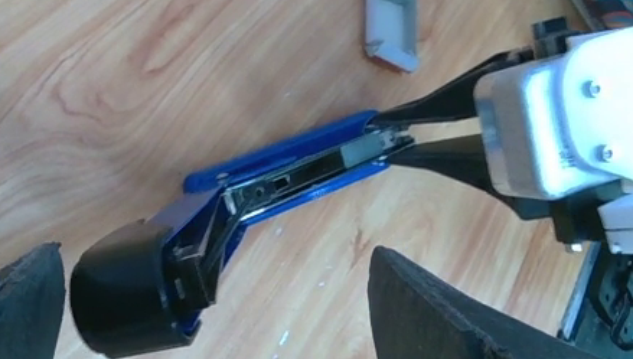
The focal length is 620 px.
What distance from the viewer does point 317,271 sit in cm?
33.9

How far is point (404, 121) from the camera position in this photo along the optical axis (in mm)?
337

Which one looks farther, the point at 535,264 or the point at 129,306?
the point at 535,264

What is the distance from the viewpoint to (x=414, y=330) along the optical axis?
119mm

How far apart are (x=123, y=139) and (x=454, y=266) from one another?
0.817 feet

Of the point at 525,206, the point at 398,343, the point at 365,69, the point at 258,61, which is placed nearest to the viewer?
the point at 398,343

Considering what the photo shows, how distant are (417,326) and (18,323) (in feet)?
0.239

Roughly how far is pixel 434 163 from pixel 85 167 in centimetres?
17.1

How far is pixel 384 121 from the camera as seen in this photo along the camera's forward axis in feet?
1.136

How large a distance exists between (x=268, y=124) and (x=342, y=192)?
63mm

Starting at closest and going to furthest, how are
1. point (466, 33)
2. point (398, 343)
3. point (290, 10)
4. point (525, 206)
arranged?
point (398, 343) → point (525, 206) → point (290, 10) → point (466, 33)

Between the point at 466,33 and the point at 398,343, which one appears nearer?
the point at 398,343

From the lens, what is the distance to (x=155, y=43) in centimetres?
28.3

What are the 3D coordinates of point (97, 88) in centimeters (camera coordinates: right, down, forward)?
(-9.5, -3.9, 26.0)

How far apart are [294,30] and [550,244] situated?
289 mm

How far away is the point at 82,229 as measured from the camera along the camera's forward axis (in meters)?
0.247

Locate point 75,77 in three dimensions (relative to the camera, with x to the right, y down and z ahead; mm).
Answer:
(-102, -44, 253)

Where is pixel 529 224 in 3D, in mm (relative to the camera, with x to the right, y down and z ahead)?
(159, 34, 503)

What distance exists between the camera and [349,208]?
0.363 meters

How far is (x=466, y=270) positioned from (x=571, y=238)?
231 mm

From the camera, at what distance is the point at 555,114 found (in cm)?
20.0

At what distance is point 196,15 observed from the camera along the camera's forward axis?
303mm

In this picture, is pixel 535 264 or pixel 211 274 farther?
pixel 535 264
